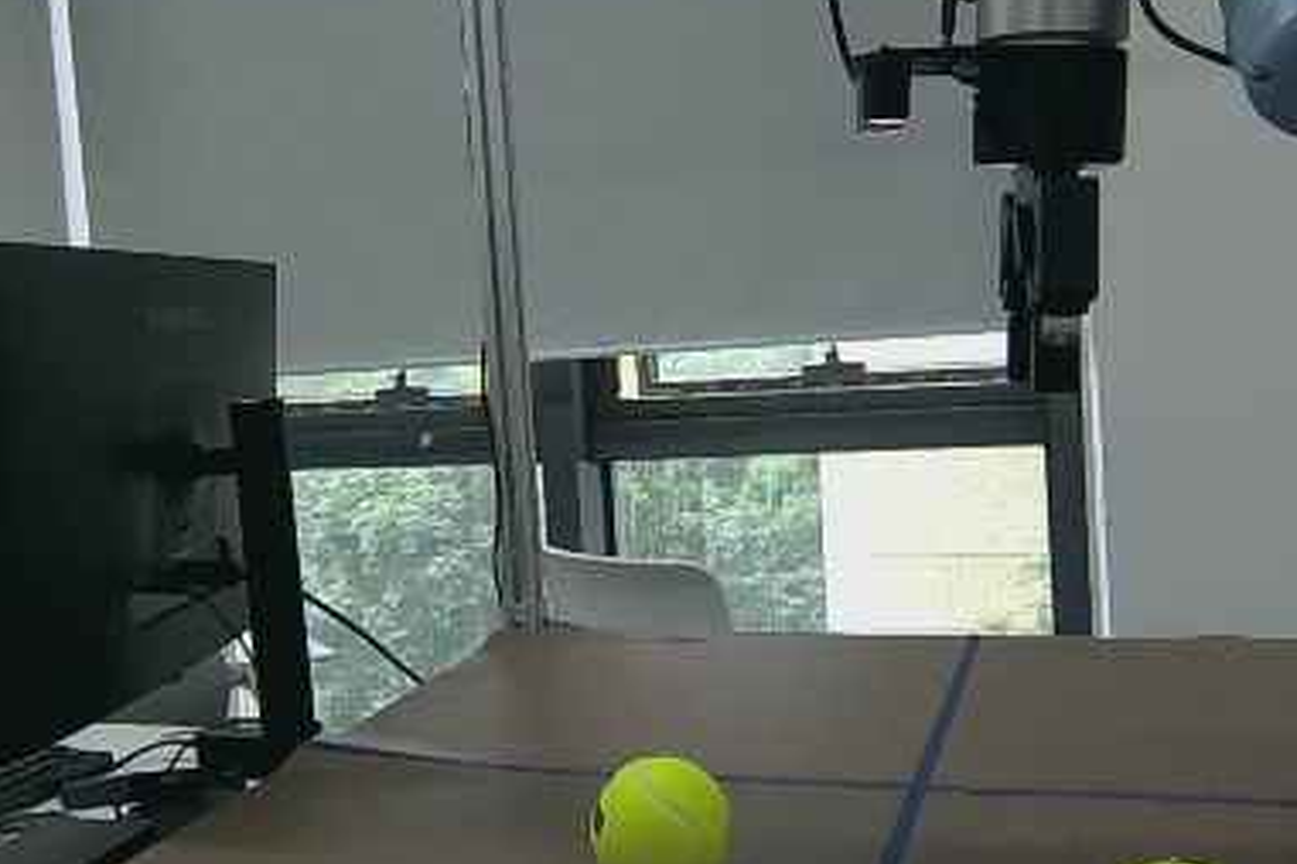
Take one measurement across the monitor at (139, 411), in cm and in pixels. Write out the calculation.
Actual size ≈ 31.1 cm
Edge pixels: (139, 254), (139, 694)
Apparent size = 694 - 254 = 440 px
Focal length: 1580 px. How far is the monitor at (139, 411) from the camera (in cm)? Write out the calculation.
Depth = focal length · actual size / apparent size = 1580 · 31.1 / 440 = 111.7 cm
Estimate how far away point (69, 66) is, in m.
2.804
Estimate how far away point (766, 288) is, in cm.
249.7
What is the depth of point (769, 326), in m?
2.503
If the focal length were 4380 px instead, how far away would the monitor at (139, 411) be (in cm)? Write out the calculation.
Depth = focal length · actual size / apparent size = 4380 · 31.1 / 440 = 309.6 cm
